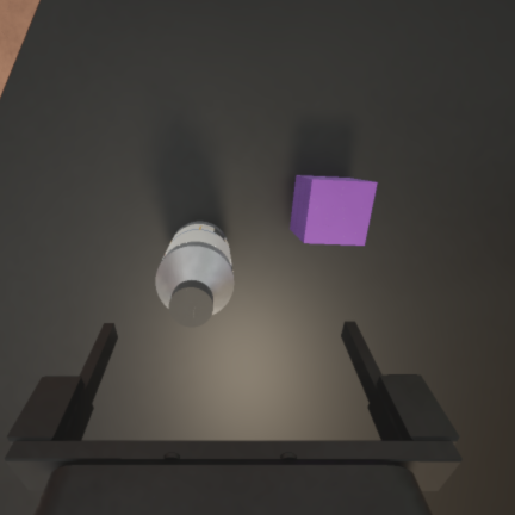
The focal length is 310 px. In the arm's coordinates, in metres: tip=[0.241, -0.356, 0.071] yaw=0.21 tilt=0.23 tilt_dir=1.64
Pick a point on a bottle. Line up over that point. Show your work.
Bottle: pixel (196, 274)
Where the gripper would land: (223, 262)
Error right in the picture ~ -0.021 m
Error up in the picture ~ -0.003 m
Picture right, in the arm's axes = (cos(yaw), sin(yaw)) = (cos(0.21), sin(0.21)) = (0.978, 0.208)
Picture up, in the arm's axes = (-sin(yaw), cos(yaw)) = (-0.208, 0.978)
Move = error right * picture right + error up * picture up = -0.021 * (0.978, 0.208) + (-0.003) * (-0.208, 0.978) = (-0.020, -0.007) m
Target = tip + move = (0.241, -0.356) + (-0.020, -0.007) = (0.221, -0.363) m
Distance to move = sqrt((-0.020)**2 + (-0.007)**2) = 0.021 m
Lined up already (within 0.02 m)? 0.021 >= 0.02, so no
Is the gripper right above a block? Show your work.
Block: pixel (332, 210)
Where the gripper would land: (223, 262)
Error right in the picture ~ 0.096 m
Error up in the picture ~ 0.032 m
Picture right, in the arm's axes = (cos(yaw), sin(yaw)) = (cos(0.21), sin(0.21)) = (0.978, 0.208)
Picture up, in the arm's axes = (-sin(yaw), cos(yaw)) = (-0.208, 0.978)
Move = error right * picture right + error up * picture up = 0.096 * (0.978, 0.208) + 0.032 * (-0.208, 0.978) = (0.087, 0.051) m
Target = tip + move = (0.241, -0.356) + (0.087, 0.051) = (0.328, -0.305) m
Distance to move = sqrt(0.087**2 + 0.051**2) = 0.101 m
Lined up (within 0.02 m)? 0.101 >= 0.02, so no
